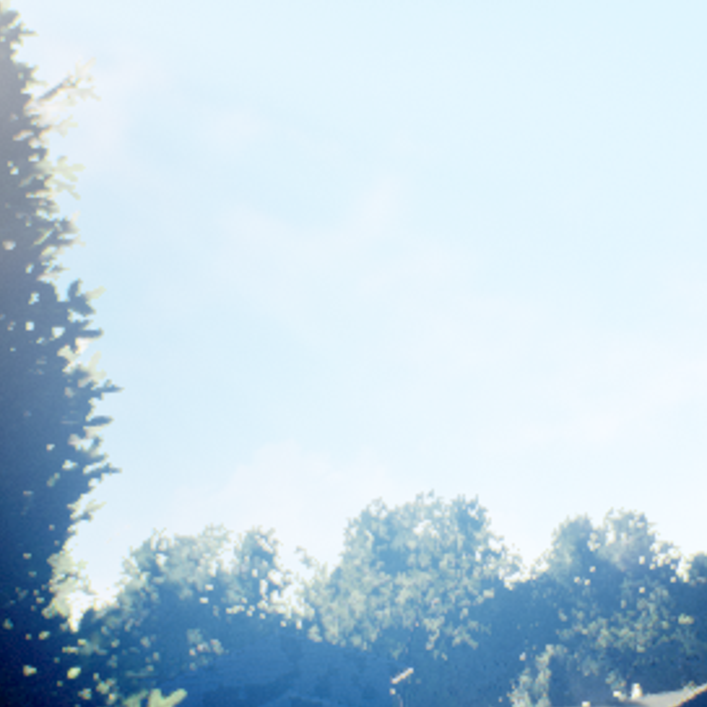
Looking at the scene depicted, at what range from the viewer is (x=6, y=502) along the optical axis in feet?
35.4

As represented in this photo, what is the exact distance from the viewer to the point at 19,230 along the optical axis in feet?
39.6

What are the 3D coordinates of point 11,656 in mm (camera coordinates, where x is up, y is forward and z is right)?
(-3376, 9708, -3687)

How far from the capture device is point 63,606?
512 inches

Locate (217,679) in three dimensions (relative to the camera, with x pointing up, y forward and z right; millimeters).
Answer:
(-15049, 38904, -5969)

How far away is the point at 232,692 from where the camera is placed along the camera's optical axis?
3869 centimetres

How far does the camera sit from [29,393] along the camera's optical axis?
11071 millimetres

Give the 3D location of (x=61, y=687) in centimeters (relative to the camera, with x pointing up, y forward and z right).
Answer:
(-360, 930, -304)

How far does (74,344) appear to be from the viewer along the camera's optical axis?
11.0 meters

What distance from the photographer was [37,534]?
1125 centimetres

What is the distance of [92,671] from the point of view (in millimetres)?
9465

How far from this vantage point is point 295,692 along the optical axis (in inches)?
1147
